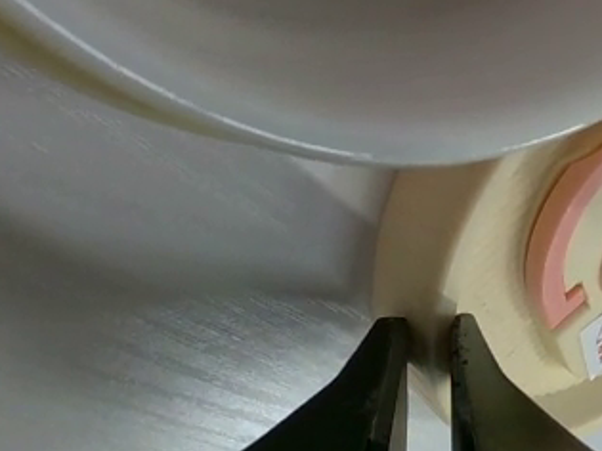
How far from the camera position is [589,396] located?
0.593 feet

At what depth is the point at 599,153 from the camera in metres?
0.134

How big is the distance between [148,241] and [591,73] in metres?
0.074

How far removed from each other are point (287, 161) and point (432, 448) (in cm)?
9.8

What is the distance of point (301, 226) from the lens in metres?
0.133

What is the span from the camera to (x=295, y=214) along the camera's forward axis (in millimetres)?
131

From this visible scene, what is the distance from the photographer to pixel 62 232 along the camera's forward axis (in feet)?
0.373

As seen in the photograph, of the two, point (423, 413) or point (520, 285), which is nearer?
point (520, 285)

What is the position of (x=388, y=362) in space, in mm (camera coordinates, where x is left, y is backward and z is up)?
(-14, -115, -21)

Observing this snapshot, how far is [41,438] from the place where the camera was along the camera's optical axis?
12.9cm

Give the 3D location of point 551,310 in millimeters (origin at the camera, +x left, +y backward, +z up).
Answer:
(-52, -151, -18)

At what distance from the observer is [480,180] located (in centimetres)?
12.5

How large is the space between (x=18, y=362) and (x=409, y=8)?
80mm

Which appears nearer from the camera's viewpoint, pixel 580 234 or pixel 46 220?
pixel 46 220

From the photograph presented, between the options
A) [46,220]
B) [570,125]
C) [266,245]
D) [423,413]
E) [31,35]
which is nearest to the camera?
[31,35]

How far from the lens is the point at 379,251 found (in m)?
0.143

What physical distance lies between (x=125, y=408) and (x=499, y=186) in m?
0.076

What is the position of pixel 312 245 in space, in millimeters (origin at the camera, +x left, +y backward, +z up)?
(-2, -137, -4)

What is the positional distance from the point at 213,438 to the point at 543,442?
0.271 ft

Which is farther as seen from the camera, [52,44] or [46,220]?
[46,220]

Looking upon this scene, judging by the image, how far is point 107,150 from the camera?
11.1cm

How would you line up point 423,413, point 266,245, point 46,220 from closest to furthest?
point 46,220 → point 266,245 → point 423,413

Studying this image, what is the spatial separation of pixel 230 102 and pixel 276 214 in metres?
0.077
